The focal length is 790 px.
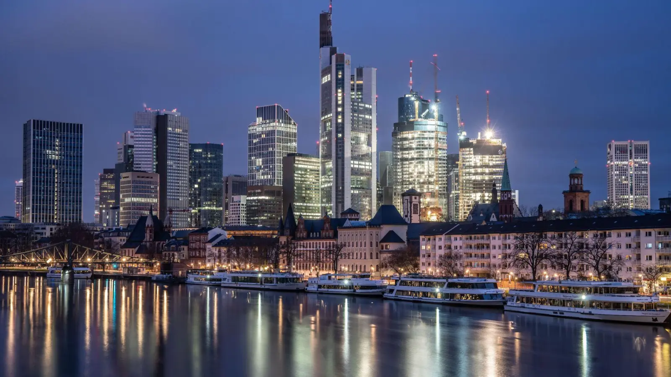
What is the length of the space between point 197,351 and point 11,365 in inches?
663

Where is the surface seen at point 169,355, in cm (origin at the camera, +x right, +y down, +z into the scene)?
(-1560, 1576, 7456)

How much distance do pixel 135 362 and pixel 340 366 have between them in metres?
18.4

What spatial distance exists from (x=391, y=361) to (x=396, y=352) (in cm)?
503

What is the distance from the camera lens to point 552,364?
7088 cm

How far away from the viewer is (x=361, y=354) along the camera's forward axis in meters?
75.4

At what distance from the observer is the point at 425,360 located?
240 feet

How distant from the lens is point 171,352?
76.4 meters

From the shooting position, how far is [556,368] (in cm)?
6931

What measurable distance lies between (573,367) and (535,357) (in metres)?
5.08

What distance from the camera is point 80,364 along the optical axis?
70438mm

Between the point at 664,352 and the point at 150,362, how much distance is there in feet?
159

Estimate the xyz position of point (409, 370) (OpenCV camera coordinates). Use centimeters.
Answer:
(629, 1557, 6775)

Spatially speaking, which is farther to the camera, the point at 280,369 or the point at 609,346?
the point at 609,346

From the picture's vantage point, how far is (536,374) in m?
66.6

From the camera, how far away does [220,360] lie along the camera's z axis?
238 ft

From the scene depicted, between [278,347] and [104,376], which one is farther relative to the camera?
[278,347]

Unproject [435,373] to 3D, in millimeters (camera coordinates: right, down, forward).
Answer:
(8346, 15551, 66438)

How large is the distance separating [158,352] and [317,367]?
17.6 metres

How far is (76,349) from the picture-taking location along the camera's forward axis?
259ft
